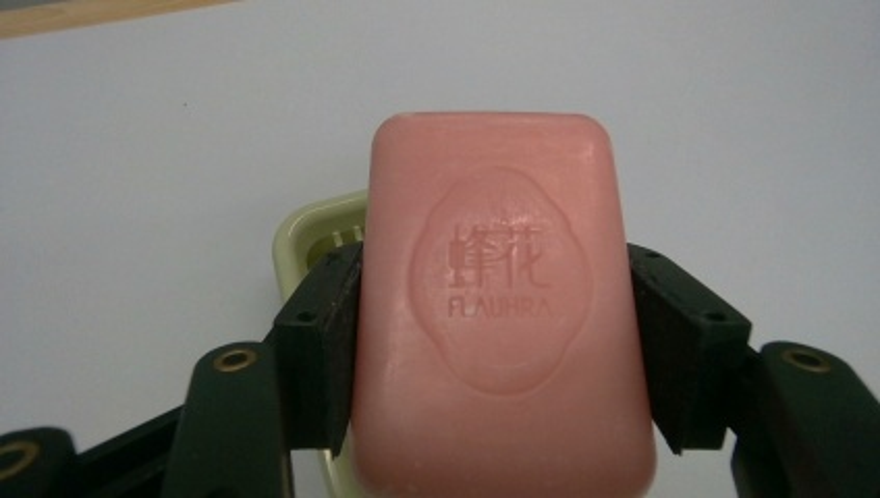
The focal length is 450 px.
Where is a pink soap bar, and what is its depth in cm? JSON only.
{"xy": [499, 409], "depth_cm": 6.7}
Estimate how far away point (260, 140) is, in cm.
23.6
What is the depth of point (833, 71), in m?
0.288
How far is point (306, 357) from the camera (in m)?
0.065
